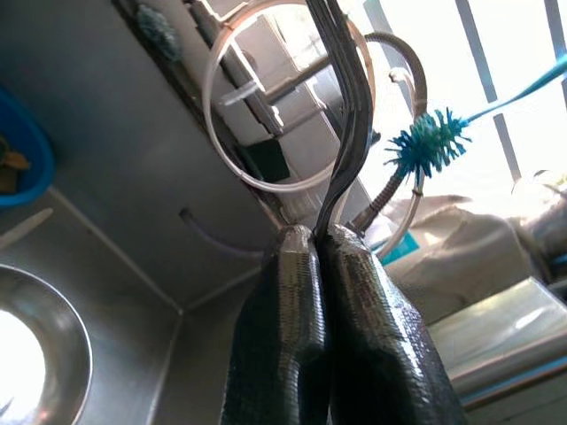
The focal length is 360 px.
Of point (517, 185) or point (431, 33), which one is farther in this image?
point (517, 185)

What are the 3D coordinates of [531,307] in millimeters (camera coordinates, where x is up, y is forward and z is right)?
(-98, 352, 247)

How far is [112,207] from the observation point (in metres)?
0.478

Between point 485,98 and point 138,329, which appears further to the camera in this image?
point 485,98

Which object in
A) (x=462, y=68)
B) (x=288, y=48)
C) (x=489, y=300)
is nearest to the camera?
(x=489, y=300)

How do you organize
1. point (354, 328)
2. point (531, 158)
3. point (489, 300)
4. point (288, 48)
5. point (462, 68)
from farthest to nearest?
point (531, 158), point (462, 68), point (288, 48), point (489, 300), point (354, 328)

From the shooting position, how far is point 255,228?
0.508 m

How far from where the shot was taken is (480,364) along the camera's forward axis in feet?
1.100

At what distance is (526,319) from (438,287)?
0.113m

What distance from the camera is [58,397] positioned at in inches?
12.56

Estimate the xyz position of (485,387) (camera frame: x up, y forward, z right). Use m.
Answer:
(-0.168, 0.330, 0.189)

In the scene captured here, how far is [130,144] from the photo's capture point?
1.452 ft

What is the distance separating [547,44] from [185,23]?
495 millimetres

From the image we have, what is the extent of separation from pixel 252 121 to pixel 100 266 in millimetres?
285

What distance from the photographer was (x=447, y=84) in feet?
1.711

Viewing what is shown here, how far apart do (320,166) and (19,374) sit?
419 millimetres

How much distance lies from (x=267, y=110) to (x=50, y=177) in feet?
0.876

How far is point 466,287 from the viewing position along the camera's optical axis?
1.448 feet

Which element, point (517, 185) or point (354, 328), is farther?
point (517, 185)

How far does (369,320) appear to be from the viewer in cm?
6.1

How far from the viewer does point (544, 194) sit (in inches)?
19.40

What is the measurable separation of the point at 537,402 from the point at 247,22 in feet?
1.615

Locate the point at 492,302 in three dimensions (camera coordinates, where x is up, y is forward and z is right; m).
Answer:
(-0.100, 0.381, 0.225)
